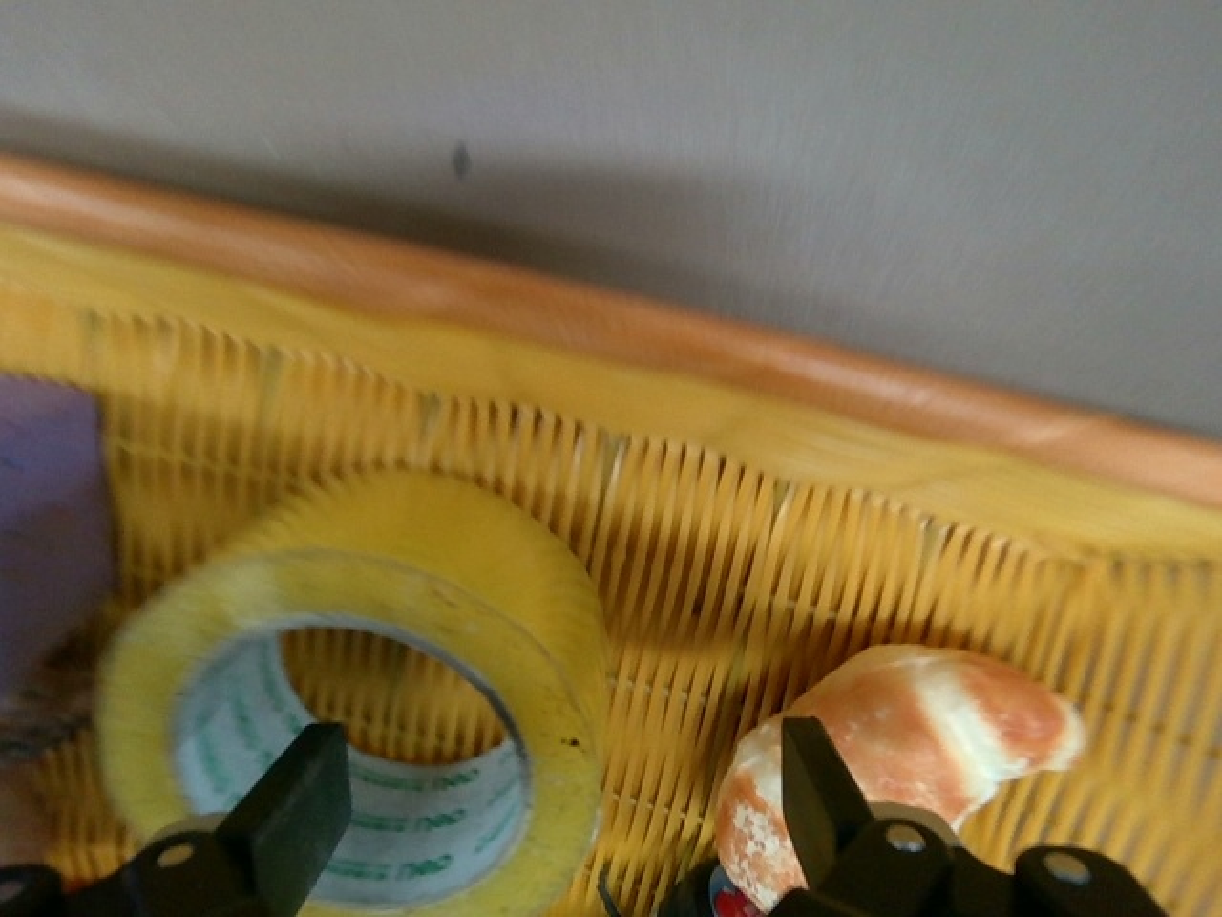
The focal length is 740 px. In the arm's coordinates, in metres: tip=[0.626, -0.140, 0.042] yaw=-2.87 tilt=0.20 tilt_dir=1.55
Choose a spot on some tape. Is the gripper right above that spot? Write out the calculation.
Tape: at (413, 558)
Where the gripper would land: (566, 730)
Gap right in the image ≈ -0.027 m
Gap up in the image ≈ 0.047 m
Image right, in the arm's axes = (cos(yaw), sin(yaw)) = (cos(-2.87), sin(-2.87)) = (-0.963, -0.268)
Image up, in the arm's axes = (-sin(yaw), cos(yaw)) = (0.268, -0.963)
Move = gap right × image right + gap up × image up = -0.027 × (-0.963, -0.268) + 0.047 × (0.268, -0.963) = (0.039, -0.038) m
Goal = tip + move = (0.626, -0.140) + (0.039, -0.038) = (0.665, -0.178) m
Distance to move = √(0.039² + (-0.038)²) = 0.054 m
Lined up (within 0.02 m)? 0.054 ≥ 0.02, so no
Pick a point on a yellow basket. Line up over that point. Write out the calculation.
Yellow basket: at (778, 505)
Where the gripper would land: (566, 730)
Gap right in the image ≈ 0.050 m
Gap up in the image ≈ 0.041 m
Image right, in the arm's axes = (cos(yaw), sin(yaw)) = (cos(-2.87), sin(-2.87)) = (-0.963, -0.268)
Image up, in the arm's axes = (-sin(yaw), cos(yaw)) = (0.268, -0.963)
Move = gap right × image right + gap up × image up = 0.050 × (-0.963, -0.268) + 0.041 × (0.268, -0.963) = (-0.037, -0.053) m
Goal = tip + move = (0.626, -0.140) + (-0.037, -0.053) = (0.589, -0.193) m
Distance to move = √((-0.037)² + (-0.053)²) = 0.065 m
Lined up to begin with (within 0.02 m)? 0.065 ≥ 0.02, so no
